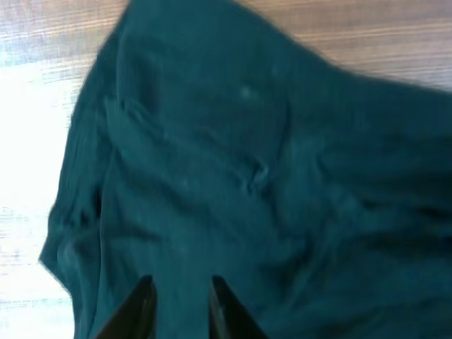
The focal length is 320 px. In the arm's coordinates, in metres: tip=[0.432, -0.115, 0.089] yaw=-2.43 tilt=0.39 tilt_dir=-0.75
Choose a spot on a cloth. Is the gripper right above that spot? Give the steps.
Cloth: pixel (270, 170)
Where the gripper would land: (190, 222)
Error right in the image ≈ 0.048 m
Error up in the image ≈ 0.031 m
Image right, in the arm's axes = (cos(yaw), sin(yaw)) = (cos(-2.43), sin(-2.43)) = (-0.757, -0.653)
Image up, in the arm's axes = (-sin(yaw), cos(yaw)) = (0.653, -0.757)
Move = error right × image right + error up × image up = 0.048 × (-0.757, -0.653) + 0.031 × (0.653, -0.757) = (-0.016, -0.055) m
New position = tip + move = (0.432, -0.115) + (-0.016, -0.055) = (0.416, -0.170) m
Length of the move = √((-0.016)² + (-0.055)²) = 0.057 m
Lined up (within 0.02 m)? 0.057 ≥ 0.02, so no
